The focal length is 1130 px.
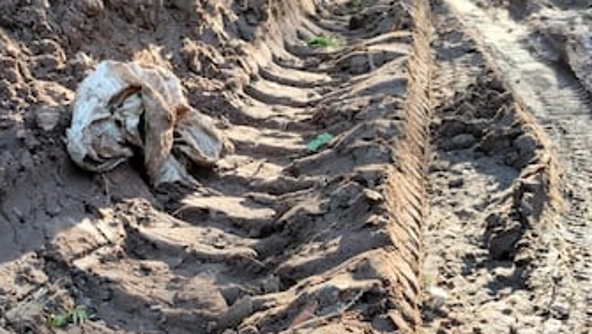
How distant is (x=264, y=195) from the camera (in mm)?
6037

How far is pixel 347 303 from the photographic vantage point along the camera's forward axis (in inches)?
173

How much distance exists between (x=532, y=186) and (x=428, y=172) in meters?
0.74

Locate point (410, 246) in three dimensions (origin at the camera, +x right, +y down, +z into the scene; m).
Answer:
(0.54, 0.37, 5.28)

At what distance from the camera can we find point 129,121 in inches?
224

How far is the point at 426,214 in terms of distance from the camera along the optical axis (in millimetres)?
5860

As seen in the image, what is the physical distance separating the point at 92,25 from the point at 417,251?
2462 mm

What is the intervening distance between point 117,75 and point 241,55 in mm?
2604

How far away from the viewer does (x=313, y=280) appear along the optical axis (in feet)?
15.6

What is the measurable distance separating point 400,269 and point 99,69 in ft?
6.10

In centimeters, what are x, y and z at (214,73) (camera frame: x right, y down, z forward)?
(-54, -63, 760)

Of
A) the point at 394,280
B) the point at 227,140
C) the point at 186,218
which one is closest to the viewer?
the point at 394,280

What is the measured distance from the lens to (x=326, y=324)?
167 inches

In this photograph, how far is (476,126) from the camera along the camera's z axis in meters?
7.13

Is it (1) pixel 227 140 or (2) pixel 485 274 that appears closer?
(2) pixel 485 274

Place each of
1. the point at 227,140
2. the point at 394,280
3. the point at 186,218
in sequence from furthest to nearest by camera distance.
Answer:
the point at 227,140 → the point at 186,218 → the point at 394,280

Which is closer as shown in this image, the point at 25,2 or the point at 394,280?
the point at 394,280

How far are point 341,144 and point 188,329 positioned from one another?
199 cm

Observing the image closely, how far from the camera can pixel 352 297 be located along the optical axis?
4414mm

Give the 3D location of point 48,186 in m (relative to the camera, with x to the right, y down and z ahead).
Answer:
(-1.13, 0.09, 5.23)

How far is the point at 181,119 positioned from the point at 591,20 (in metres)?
4.85

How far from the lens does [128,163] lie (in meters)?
5.76

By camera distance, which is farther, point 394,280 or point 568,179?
point 568,179
